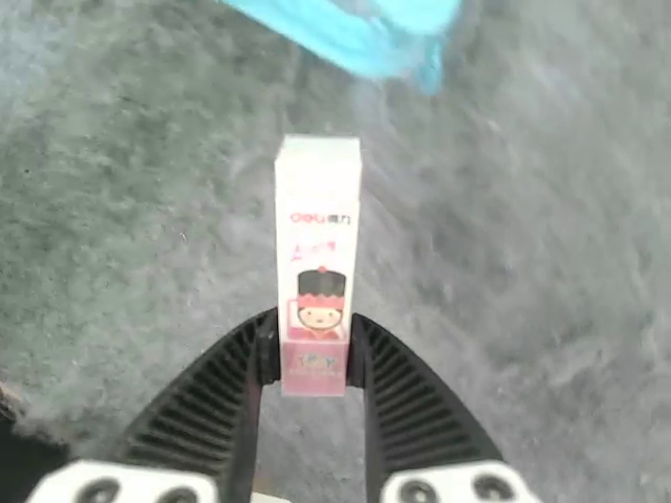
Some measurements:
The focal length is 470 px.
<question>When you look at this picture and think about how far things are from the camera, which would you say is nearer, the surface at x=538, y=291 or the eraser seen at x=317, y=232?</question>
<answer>The eraser seen at x=317, y=232.</answer>
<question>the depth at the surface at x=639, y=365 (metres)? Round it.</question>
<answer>Approx. 0.26 m.</answer>
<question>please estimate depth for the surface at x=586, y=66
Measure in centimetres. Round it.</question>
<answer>Approx. 23 cm.</answer>
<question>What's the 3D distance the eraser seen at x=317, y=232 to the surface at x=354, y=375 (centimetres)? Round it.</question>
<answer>Approx. 4 cm.</answer>
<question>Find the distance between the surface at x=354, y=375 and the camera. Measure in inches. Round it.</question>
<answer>Approx. 5 in.</answer>
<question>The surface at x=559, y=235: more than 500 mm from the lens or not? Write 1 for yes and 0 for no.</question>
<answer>0</answer>
